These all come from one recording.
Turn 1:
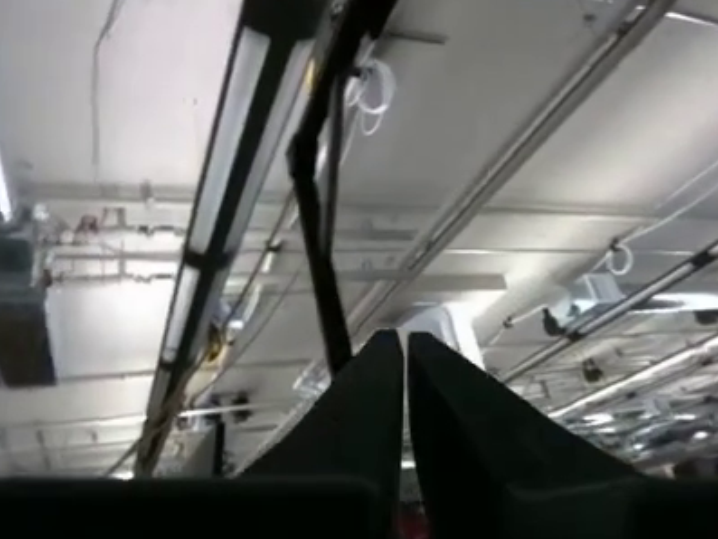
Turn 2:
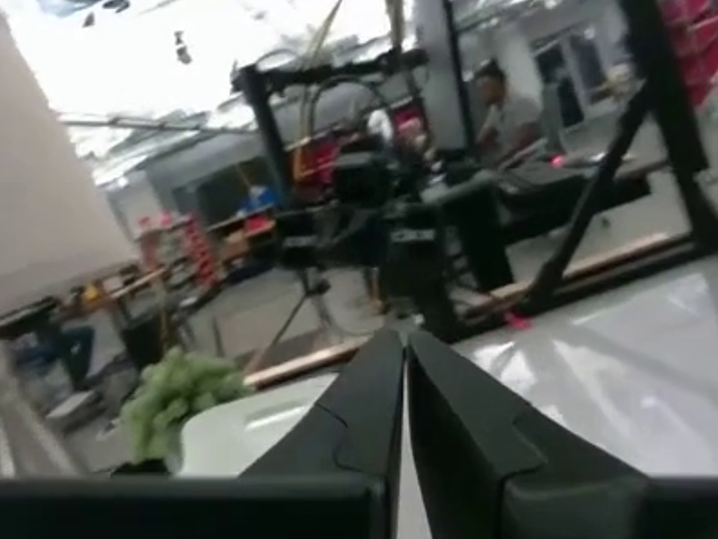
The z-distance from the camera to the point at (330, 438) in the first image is 2.6 inches.
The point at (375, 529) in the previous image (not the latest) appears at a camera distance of 1.5 inches.
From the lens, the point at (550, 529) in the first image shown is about 1.9 inches away.
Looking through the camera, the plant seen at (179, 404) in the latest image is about 24.2 inches away.
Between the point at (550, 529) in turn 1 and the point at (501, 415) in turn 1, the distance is 1.0 inches.
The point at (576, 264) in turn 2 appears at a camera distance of 28.5 inches.
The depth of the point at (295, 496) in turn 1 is 1.4 inches.
